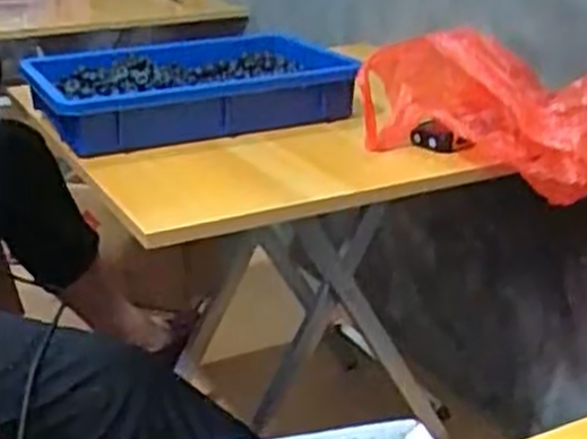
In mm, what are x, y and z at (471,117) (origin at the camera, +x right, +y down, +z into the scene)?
(198, -114, 987)

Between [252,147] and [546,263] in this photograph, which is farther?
[546,263]

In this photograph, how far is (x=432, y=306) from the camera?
4.256ft

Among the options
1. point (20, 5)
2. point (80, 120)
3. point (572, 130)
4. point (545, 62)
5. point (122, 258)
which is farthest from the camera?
point (20, 5)

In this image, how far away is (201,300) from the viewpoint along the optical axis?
1.58 metres

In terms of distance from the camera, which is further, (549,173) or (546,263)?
(546,263)

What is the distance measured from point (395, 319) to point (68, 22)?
97.6 cm

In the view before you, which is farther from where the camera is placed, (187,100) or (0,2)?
(0,2)

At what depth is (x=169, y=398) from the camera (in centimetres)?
85.7

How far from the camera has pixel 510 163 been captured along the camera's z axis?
0.91 meters

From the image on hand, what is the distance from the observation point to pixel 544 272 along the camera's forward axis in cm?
122.5

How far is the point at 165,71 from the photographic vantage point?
104.6 centimetres

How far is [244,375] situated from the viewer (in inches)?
60.53

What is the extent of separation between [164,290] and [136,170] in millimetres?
667

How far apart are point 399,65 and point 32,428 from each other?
1.852 feet

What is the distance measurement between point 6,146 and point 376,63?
0.69 meters

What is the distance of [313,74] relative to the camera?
102.4cm

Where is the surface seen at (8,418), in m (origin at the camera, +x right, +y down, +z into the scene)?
(-0.266, 0.185, 0.797)

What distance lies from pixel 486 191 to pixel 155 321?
2.306ft

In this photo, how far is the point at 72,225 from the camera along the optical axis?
1.50 m

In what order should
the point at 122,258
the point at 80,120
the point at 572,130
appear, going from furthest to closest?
the point at 122,258 > the point at 80,120 > the point at 572,130

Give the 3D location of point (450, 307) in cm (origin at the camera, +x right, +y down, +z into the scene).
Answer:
(23.1, 12.9, 128.7)

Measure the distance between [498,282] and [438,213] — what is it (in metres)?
0.15
